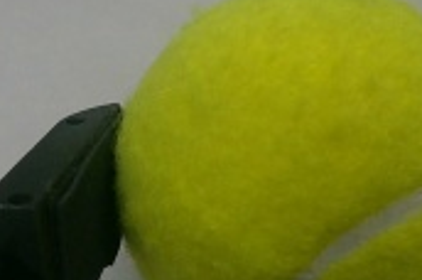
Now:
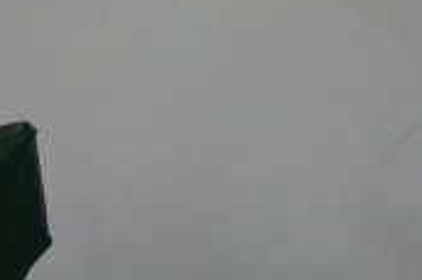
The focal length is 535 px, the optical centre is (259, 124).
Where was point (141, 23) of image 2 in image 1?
out of view
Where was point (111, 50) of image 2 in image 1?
out of view
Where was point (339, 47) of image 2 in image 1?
out of view
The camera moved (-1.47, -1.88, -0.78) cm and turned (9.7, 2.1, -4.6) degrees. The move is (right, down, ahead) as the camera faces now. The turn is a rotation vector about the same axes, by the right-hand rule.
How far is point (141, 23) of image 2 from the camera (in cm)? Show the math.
In image 1: out of view, so can't triangulate
Estimated depth ≈ 23.8 cm
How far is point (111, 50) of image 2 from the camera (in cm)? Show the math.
In image 1: out of view, so can't triangulate
Estimated depth ≈ 22.1 cm
